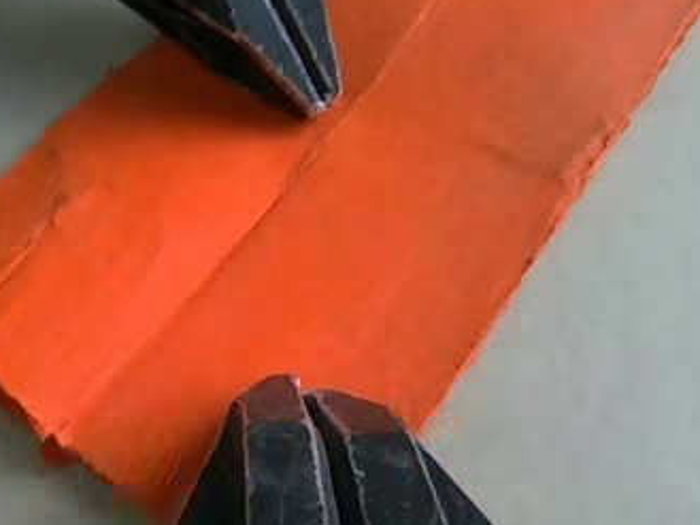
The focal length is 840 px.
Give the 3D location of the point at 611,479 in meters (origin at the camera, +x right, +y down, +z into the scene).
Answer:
(0.033, 0.028, 0.110)

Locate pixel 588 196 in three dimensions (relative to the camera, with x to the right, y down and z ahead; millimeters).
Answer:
(36, -10, 135)

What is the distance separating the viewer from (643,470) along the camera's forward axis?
11.1 cm

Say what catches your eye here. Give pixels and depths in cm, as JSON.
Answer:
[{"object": "paper", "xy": [271, 260], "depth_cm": 12.5}]

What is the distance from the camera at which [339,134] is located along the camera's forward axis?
0.459ft

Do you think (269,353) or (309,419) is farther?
(269,353)

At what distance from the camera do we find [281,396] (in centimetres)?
9.1

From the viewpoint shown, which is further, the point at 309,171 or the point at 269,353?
the point at 309,171

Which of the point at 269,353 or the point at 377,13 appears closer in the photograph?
the point at 269,353

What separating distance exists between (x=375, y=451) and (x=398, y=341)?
0.042 m

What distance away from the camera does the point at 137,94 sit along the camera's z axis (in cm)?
14.5

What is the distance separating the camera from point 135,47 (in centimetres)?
15.3

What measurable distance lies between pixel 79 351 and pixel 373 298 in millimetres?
43

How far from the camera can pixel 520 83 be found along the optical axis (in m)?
0.145

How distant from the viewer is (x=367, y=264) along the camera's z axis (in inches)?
4.92

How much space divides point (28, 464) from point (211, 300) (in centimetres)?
3.4

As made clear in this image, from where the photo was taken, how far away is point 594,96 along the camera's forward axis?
143 mm

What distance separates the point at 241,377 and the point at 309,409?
0.022m
